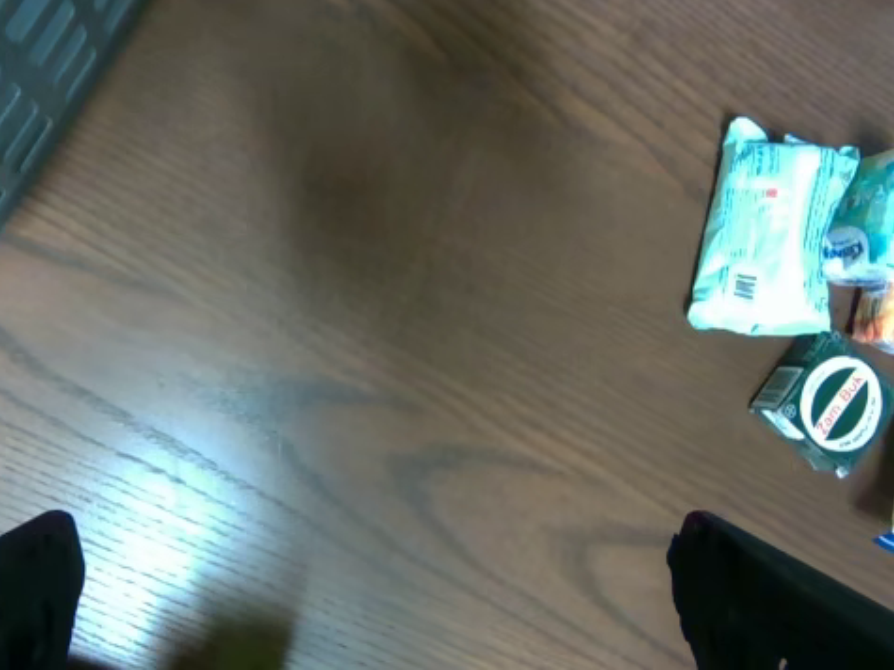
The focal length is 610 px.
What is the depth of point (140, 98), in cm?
31.8
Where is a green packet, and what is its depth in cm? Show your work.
Location: (825, 399)
Opposite edges: (783, 359), (871, 442)
Apparent size = √((871 − 783)² + (442 − 359)²) = 121 px
True size ≈ 6.9 cm
Depth = focal length × true size / apparent size = 610 × 6.9 / 121 = 34.8 cm
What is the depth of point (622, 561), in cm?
36.3
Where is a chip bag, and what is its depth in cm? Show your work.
Location: (783, 179)
Opposite edges: (755, 334), (796, 139)
Apparent size = √((796 − 755)² + (334 − 139)²) = 199 px
True size ≈ 11.2 cm
Depth = focal length × true size / apparent size = 610 × 11.2 / 199 = 34.3 cm
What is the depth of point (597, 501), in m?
0.36
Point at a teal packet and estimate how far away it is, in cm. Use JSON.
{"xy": [876, 236], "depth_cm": 33.3}
